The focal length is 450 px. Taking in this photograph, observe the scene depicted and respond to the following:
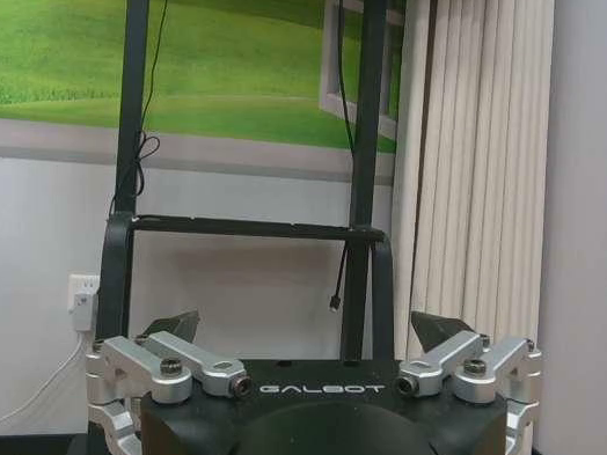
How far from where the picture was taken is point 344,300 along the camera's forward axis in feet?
3.52

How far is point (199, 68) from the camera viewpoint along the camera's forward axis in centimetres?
104.2

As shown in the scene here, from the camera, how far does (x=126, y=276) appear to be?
2.905ft

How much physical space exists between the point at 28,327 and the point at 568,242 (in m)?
1.26

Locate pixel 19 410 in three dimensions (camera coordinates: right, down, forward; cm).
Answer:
(-64.5, 41.6, 100.2)

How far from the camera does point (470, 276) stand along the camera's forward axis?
1079 mm

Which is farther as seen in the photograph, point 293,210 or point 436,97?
point 293,210

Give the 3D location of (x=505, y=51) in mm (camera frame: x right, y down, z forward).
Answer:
(472, -413, 1062)

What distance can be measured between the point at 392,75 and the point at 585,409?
2.933ft

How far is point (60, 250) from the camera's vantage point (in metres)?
1.00

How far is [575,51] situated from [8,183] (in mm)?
1334

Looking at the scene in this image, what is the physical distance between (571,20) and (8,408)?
1591 mm

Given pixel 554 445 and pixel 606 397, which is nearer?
pixel 606 397

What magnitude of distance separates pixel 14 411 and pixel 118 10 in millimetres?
939

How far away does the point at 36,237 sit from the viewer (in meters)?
0.99

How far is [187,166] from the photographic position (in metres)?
1.05

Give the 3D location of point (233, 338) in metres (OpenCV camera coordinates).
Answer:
(-0.172, 0.273, 1.110)

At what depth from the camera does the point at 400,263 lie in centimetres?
105.3

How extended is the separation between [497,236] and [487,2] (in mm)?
547

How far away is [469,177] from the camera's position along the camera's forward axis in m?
1.06
